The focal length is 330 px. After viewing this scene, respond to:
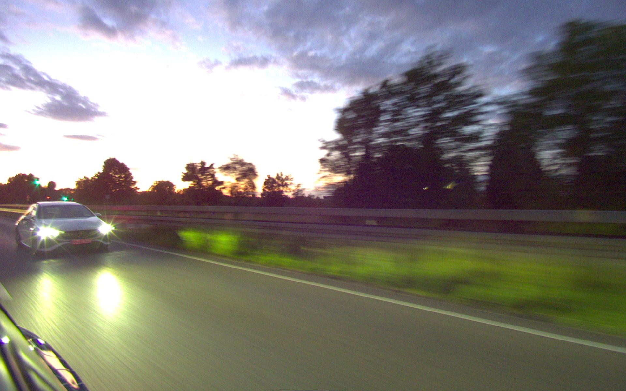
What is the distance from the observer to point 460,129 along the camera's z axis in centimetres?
1909

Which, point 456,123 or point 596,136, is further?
point 456,123

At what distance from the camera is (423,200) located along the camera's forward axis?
20.7m

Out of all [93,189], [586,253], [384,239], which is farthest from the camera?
[93,189]

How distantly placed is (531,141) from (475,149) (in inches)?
133

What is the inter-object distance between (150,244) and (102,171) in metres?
76.3

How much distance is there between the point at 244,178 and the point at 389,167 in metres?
15.6

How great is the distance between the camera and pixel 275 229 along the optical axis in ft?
29.3

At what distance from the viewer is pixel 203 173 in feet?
124

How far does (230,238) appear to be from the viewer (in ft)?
30.0

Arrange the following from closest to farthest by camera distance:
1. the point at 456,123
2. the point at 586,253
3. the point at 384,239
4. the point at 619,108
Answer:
the point at 586,253
the point at 384,239
the point at 619,108
the point at 456,123

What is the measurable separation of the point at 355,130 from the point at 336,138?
14.1 ft

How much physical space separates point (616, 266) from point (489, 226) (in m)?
1.80

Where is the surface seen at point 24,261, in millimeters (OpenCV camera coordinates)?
(-7113, 1627, 8168)

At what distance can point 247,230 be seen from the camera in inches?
367

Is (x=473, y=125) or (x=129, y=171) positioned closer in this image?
(x=473, y=125)

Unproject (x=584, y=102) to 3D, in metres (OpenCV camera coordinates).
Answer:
(12.46, -4.02, 14.69)

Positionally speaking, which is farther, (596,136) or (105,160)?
(105,160)

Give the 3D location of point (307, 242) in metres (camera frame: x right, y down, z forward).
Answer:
(-0.01, 1.32, 9.13)

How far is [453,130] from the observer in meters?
18.2

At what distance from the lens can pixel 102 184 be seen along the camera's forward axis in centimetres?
7072

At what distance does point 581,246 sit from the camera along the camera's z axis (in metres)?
5.26

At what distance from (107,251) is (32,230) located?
2.68m
